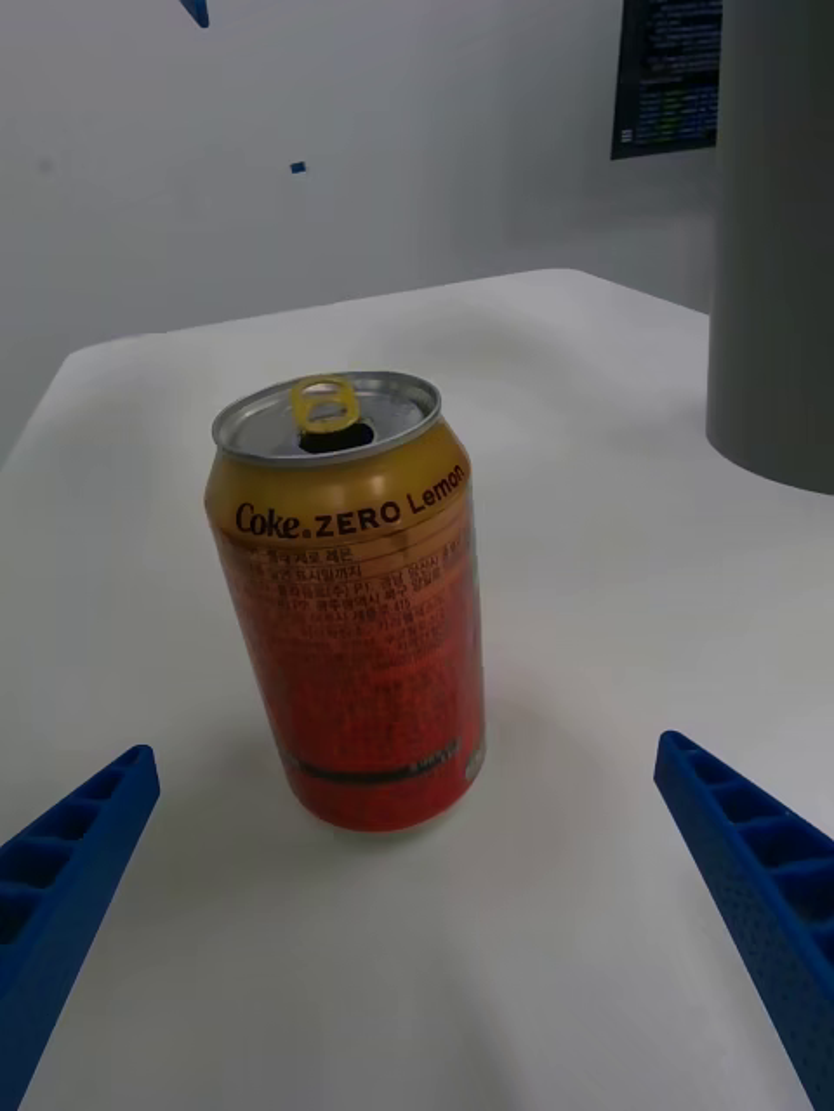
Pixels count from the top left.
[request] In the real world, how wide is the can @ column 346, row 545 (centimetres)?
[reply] 6.0cm
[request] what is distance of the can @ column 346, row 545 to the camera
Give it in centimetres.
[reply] 14.5cm
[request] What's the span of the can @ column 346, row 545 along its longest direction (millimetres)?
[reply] 124mm
